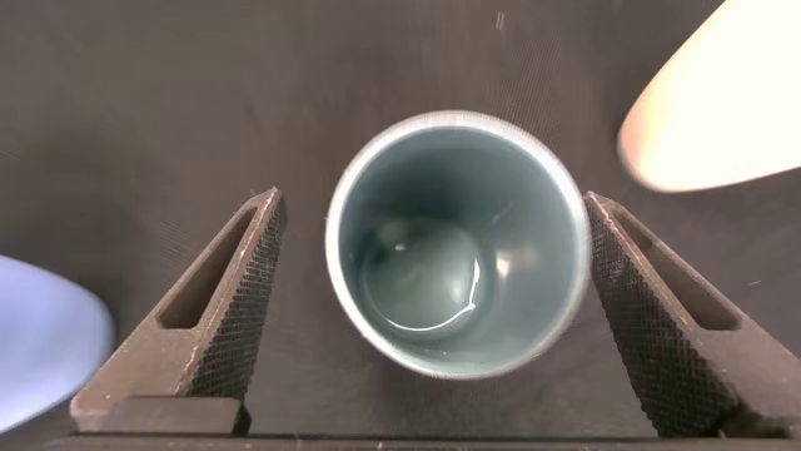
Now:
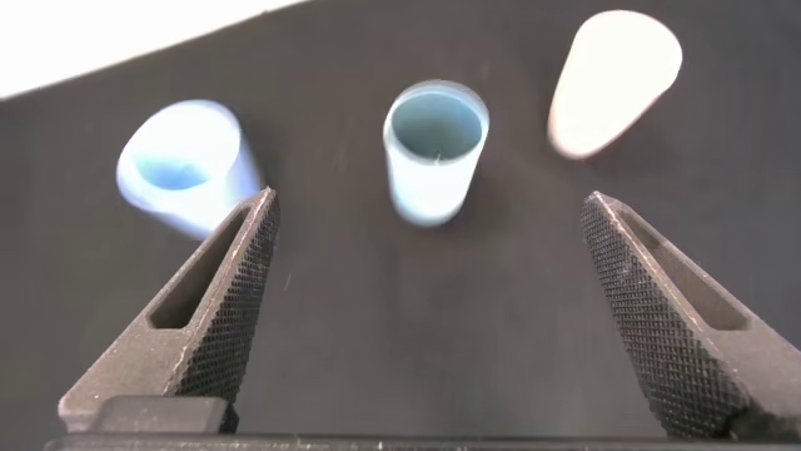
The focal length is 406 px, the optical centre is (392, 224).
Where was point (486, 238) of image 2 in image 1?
[526, 368]
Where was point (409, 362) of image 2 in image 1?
out of view
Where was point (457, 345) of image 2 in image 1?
out of view
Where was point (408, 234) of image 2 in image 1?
[387, 370]
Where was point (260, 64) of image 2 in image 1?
[84, 21]
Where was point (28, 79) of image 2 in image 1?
out of view
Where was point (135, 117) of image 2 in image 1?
out of view
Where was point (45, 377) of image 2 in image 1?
out of view
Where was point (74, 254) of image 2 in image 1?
out of view
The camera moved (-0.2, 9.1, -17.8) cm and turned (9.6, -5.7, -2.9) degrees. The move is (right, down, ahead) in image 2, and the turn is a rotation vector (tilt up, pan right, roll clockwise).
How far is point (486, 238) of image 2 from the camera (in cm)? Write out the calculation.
Match in image 1: (526, 368)
Lens distortion: small
Without the rotation = (526, 368) rotated by (-9.6, 5.7, 2.9) degrees = (576, 467)
Shift in y = 467 − 238 = 229 px
Pixels from centre = 467 − 224 = 243 px
Depth = (focal length × move down − pixels from centre × move ahead) ÷ shift = (406 × 9.1 − 243 × (-17.8)) ÷ 229 = (3694.6 − (-4325.4)) ÷ 229 = 8020 ÷ 229 = 35.0 cm
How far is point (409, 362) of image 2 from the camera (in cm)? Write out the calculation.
Match in image 1: out of view, so can't triangulate
Estimated depth ≈ 31.0 cm
